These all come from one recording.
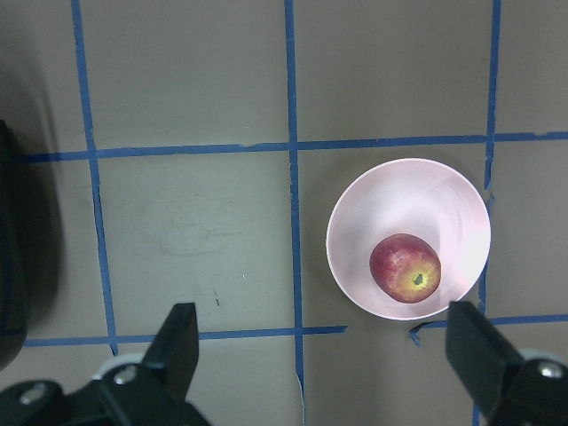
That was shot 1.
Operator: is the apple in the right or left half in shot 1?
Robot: right
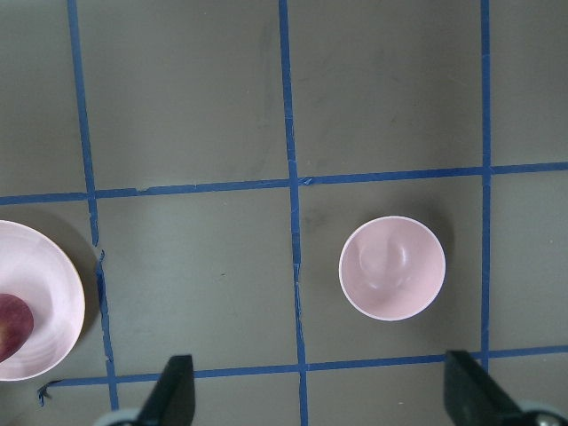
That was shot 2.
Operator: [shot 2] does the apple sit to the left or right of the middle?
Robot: left
